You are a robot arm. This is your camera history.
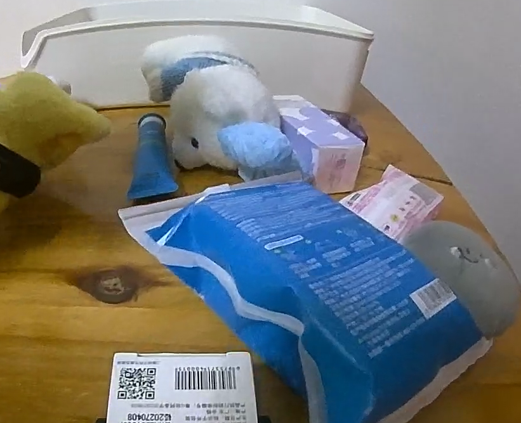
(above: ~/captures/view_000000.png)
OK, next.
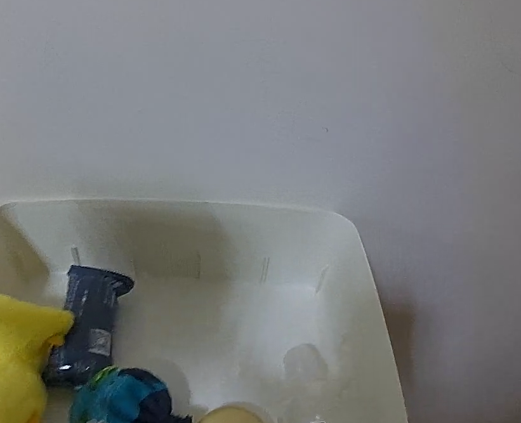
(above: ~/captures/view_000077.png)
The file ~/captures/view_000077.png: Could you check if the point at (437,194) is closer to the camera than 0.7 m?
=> yes
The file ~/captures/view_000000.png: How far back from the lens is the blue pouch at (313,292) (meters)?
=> 0.114 m
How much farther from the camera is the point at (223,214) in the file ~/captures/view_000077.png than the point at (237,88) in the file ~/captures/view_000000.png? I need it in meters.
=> 0.094 m
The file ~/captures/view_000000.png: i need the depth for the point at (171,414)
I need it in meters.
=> 0.086 m
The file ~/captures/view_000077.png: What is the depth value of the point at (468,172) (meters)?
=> 0.294 m
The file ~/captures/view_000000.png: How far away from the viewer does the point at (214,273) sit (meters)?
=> 0.139 m
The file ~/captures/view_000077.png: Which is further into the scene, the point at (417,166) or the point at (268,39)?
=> the point at (417,166)
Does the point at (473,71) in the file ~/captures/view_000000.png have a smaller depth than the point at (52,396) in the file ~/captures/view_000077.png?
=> no
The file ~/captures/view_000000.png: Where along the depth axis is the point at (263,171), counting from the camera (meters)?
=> 0.199 m
